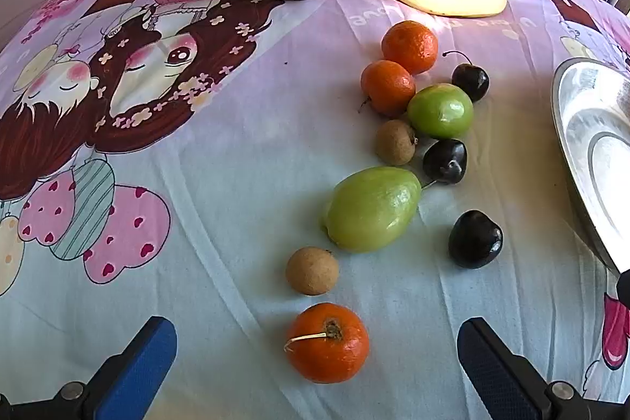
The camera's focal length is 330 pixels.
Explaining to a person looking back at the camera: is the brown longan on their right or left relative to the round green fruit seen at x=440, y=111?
right
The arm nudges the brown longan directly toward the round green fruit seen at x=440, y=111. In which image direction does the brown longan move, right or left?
right
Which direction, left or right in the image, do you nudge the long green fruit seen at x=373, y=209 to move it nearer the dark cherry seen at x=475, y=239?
right
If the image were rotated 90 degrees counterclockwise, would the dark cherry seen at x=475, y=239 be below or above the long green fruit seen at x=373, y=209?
above
